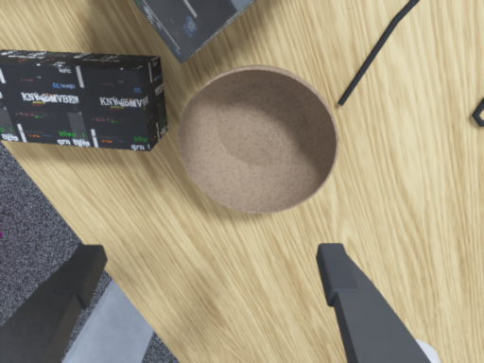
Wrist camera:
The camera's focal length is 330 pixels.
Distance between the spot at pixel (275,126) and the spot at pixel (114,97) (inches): 4 inches
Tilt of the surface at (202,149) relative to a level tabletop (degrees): 62°
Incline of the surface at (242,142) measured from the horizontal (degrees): 0°
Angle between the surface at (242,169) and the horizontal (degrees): 50°
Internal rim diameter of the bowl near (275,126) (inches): 4 inches
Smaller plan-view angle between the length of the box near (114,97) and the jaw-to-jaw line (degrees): 1°
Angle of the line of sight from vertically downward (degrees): 32°
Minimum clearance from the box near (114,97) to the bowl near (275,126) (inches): 1 inch
